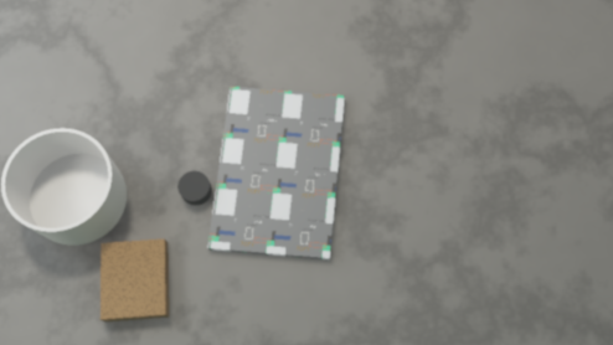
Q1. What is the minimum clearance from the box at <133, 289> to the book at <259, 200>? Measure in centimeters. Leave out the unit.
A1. 5.3

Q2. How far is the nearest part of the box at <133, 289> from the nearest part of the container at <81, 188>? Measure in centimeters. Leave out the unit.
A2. 1.5

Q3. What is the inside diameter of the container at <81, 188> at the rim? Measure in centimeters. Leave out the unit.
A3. 12.8

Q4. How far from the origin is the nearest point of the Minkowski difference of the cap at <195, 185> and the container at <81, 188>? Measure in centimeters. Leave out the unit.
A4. 7.1

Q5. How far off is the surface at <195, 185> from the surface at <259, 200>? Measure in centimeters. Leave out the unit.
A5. 8.7

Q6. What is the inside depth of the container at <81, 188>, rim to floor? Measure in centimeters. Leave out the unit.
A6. 6.9

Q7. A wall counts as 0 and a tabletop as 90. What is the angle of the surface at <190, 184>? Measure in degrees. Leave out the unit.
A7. 90

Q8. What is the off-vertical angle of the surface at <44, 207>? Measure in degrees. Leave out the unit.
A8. 90

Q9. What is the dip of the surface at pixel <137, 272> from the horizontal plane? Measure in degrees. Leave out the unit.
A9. 0

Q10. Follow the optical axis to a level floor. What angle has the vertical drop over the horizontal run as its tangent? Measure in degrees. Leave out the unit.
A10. 69

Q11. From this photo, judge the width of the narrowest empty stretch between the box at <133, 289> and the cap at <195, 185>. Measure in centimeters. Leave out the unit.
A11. 5.9

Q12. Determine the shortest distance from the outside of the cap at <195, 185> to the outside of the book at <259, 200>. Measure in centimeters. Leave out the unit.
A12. 0.7

